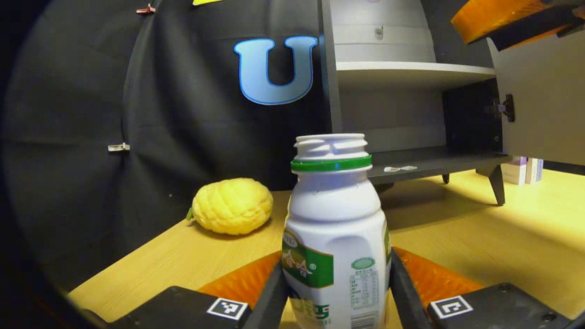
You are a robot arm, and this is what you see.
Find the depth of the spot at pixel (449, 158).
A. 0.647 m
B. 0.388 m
B
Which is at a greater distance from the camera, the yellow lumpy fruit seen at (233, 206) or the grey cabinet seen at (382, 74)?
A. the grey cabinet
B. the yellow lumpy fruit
B
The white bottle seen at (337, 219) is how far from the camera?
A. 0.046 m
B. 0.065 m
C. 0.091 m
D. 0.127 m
C
